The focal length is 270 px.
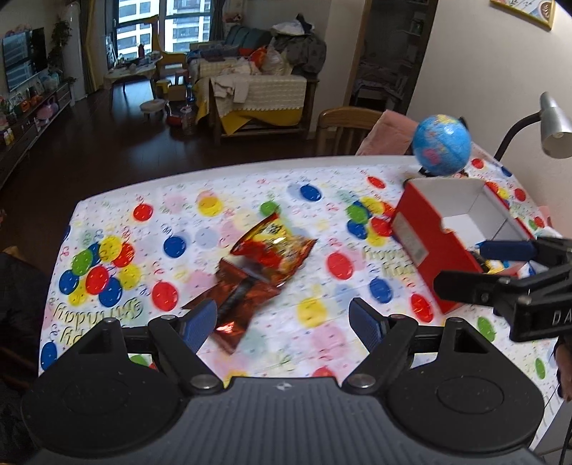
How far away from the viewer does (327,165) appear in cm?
61.0

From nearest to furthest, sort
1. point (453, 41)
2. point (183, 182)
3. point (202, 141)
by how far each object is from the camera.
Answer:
point (183, 182)
point (453, 41)
point (202, 141)

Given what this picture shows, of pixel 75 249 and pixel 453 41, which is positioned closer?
pixel 75 249

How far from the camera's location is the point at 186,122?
6.694 feet

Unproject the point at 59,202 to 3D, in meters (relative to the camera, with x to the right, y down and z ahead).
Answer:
(-1.602, -0.253, 1.400)

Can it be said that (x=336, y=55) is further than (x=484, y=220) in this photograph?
Yes

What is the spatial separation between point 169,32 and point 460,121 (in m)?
4.703

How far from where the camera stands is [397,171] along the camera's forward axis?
644 millimetres

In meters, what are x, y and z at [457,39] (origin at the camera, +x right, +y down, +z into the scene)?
(0.755, -0.862, 0.725)

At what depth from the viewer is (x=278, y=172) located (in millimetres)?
562

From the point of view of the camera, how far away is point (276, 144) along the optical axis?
82.86 inches

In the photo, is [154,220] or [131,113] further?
[131,113]

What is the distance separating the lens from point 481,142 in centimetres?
82.6

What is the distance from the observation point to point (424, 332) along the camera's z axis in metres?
0.087

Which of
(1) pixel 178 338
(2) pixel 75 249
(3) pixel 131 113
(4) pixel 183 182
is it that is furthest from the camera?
(3) pixel 131 113

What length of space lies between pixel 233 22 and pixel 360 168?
14.248 feet

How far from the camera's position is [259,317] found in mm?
336

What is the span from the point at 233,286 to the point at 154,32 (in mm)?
4669

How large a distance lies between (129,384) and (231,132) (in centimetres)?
206.0

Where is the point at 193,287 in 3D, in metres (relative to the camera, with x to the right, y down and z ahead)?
(-0.124, 0.068, 0.353)

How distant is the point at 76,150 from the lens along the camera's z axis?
73.41 inches

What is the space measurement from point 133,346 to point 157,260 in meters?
0.317

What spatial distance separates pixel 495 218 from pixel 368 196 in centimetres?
31.9
